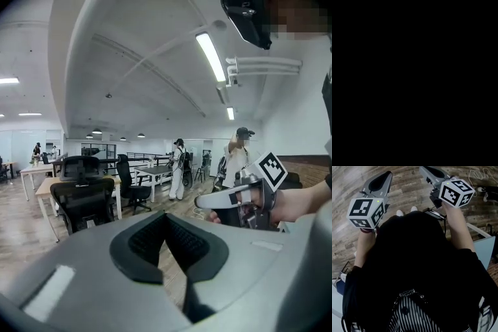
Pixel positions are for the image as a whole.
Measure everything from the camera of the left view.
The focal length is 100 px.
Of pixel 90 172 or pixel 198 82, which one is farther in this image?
pixel 198 82

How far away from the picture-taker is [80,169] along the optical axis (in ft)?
1.866

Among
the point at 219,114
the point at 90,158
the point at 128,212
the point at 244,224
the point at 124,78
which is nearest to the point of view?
the point at 244,224

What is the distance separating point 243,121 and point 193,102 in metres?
2.798

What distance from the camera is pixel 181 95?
3175 millimetres

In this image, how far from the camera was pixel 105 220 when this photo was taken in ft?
2.883

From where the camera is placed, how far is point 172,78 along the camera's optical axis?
2315mm

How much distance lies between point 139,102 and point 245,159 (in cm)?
459.9

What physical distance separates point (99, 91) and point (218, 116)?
18.740 feet

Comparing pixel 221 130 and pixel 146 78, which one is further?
pixel 221 130

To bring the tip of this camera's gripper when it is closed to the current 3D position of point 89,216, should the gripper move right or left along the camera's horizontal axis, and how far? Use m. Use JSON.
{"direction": "left", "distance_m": 0.688}

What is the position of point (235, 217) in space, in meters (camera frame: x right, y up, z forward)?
(0.138, -0.103, 0.157)

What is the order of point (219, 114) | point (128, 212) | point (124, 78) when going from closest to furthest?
point (128, 212), point (124, 78), point (219, 114)

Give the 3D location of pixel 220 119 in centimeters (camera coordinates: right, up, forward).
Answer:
(293.5, 250.7, 460.2)

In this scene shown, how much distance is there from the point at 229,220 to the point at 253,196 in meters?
0.068

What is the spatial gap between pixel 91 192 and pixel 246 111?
18.339 feet

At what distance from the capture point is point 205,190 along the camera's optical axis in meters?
3.332

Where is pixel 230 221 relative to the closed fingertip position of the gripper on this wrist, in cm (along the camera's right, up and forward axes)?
(12.5, -6.2, 5.3)

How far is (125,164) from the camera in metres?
1.988

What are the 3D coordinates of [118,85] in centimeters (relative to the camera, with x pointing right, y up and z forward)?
(-166.2, 280.3, 262.6)

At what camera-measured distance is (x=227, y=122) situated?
4413 mm

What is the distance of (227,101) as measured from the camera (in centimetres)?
220.4

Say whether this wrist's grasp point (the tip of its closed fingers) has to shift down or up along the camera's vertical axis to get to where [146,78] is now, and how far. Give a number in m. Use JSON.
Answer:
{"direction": "up", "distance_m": 2.783}

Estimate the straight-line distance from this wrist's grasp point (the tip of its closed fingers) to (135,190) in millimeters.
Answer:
1678

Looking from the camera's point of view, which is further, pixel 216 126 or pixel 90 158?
pixel 216 126

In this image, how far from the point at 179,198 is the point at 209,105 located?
164.25 inches

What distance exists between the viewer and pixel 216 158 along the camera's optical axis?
197.67 inches
